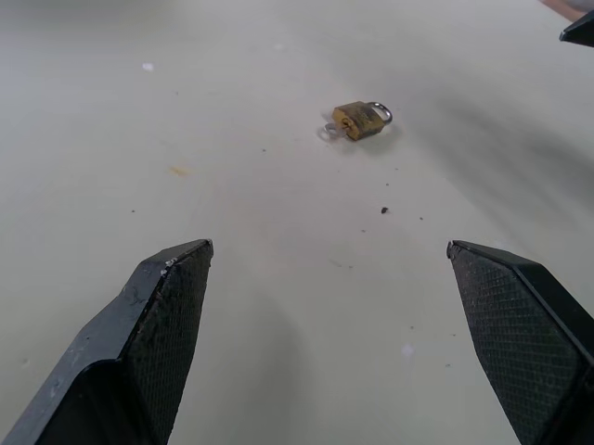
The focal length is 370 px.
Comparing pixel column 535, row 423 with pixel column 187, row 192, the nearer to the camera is pixel column 535, row 423.
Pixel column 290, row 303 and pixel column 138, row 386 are 74 mm apart.
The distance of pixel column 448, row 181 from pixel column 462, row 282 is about 131 mm.
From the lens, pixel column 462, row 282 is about 95 mm away.
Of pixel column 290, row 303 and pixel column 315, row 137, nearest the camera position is pixel column 290, row 303.
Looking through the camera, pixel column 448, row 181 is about 211 mm away.
